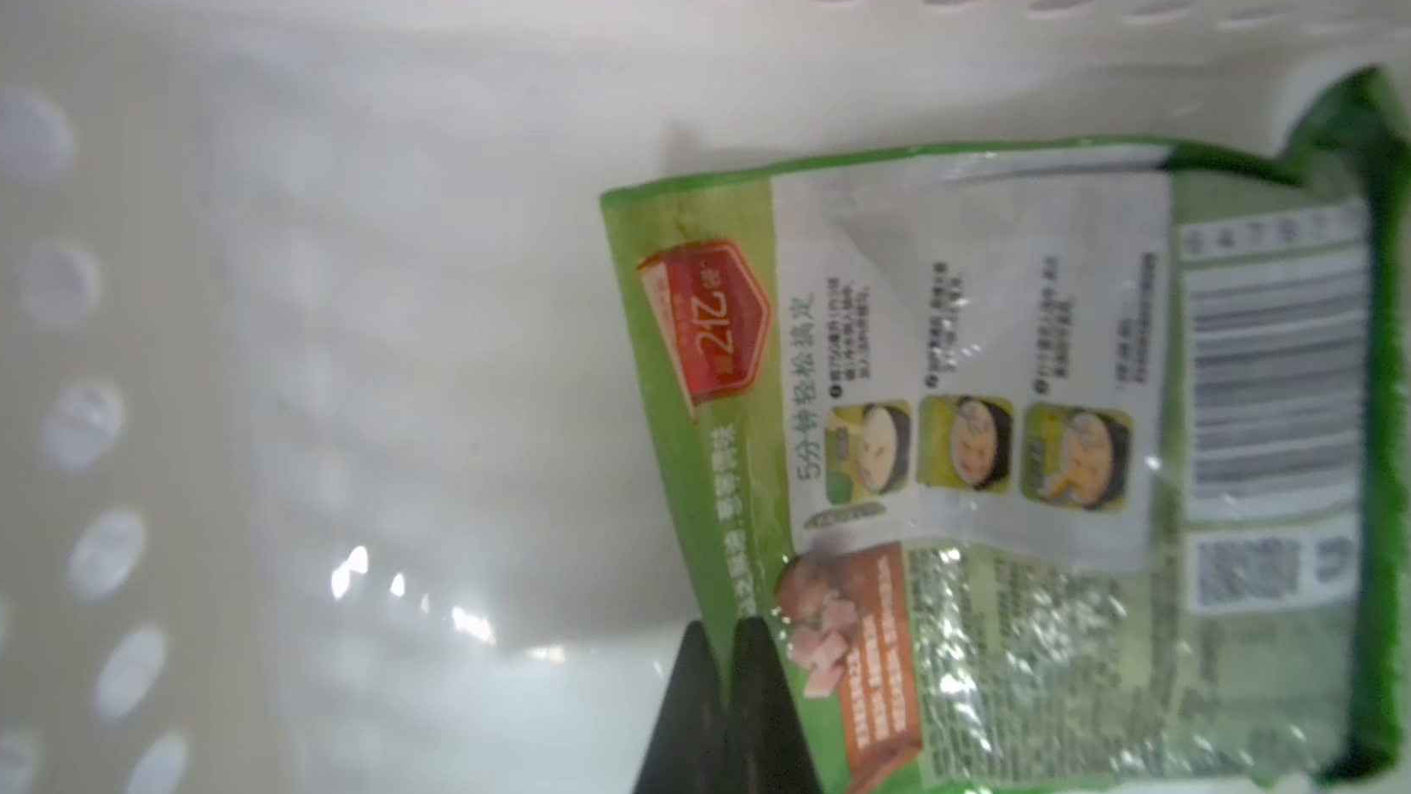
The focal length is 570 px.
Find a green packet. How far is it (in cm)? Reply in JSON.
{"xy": [983, 366], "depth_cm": 9.7}
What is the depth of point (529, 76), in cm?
8.3
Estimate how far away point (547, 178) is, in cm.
8.6
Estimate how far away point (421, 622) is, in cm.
10.0
